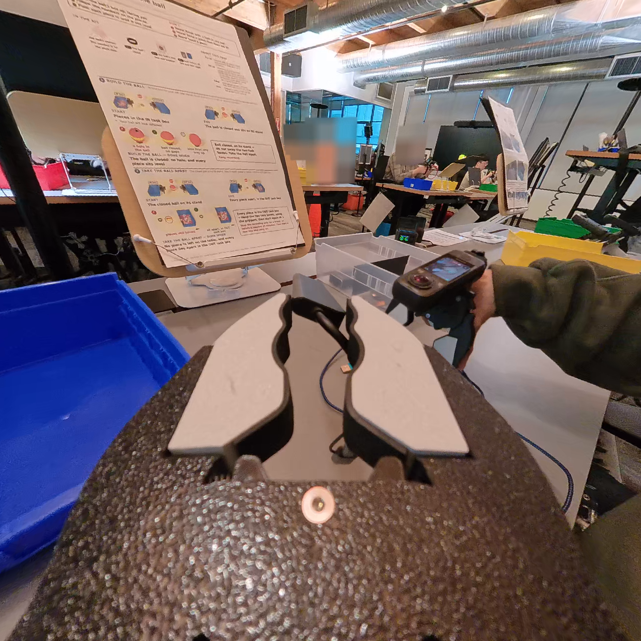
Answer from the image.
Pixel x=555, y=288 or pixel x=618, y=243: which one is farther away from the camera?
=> Pixel x=618, y=243.
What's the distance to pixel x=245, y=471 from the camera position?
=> 2in.
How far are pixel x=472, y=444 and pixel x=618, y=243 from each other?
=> 63in.
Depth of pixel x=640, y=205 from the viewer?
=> 84in.
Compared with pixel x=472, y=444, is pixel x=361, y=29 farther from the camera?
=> Yes.
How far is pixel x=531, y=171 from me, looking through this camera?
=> 82in.
